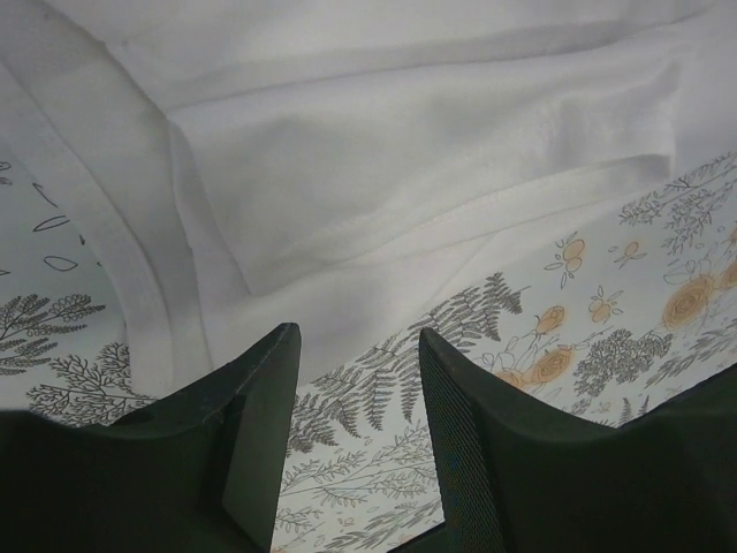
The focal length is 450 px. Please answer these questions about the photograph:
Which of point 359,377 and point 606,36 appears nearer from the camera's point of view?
point 606,36

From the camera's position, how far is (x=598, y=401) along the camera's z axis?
1.042 feet

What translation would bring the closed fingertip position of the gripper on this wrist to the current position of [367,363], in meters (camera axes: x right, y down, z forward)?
(0.005, 0.022, 0.068)

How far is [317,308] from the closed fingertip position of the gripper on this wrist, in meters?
0.044

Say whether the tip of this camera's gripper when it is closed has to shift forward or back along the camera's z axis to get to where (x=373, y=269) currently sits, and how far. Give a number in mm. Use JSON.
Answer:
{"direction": "forward", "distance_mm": 40}

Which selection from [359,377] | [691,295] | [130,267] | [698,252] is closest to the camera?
[130,267]

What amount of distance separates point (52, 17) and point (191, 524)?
12.6cm

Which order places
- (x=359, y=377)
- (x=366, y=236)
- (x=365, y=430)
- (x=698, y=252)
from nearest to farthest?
(x=366, y=236) < (x=359, y=377) < (x=365, y=430) < (x=698, y=252)

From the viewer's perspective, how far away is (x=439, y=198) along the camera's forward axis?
183mm

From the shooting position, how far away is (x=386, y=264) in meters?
0.191

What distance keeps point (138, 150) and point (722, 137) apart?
0.265 meters

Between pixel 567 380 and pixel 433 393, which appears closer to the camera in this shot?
pixel 433 393

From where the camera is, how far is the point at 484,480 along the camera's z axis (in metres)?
0.068

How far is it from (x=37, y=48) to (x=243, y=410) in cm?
11.0

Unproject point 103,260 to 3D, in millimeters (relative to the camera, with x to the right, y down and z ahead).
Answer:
(-85, -7, 149)

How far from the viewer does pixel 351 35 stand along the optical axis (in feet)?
0.461

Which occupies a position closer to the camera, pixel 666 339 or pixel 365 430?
pixel 365 430

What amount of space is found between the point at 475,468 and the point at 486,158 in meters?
0.137

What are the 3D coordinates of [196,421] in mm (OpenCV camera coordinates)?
(-26, 22, 71)

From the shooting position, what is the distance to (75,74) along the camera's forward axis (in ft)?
0.398

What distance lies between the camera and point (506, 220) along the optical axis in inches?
7.91

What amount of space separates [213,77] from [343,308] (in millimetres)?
101

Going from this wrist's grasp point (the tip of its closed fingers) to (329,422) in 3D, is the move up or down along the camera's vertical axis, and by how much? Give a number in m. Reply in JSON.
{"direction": "down", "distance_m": 0.054}

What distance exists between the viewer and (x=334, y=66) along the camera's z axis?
0.471ft

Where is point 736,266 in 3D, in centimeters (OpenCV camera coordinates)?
(24.5, -0.9, 29.0)

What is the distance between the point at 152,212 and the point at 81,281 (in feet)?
0.113

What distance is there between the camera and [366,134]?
0.159m
